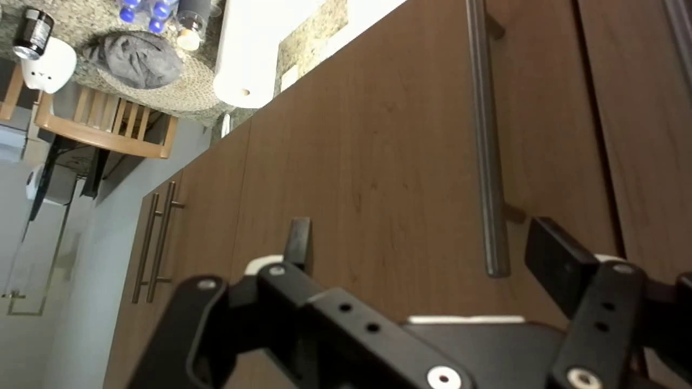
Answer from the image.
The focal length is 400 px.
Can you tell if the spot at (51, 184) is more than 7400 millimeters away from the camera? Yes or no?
no

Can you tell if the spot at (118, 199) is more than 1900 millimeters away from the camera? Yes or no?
yes

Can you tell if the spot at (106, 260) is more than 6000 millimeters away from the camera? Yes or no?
no

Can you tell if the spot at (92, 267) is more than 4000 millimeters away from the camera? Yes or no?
no

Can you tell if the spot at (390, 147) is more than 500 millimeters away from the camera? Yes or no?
no

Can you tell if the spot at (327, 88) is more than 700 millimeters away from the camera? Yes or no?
no

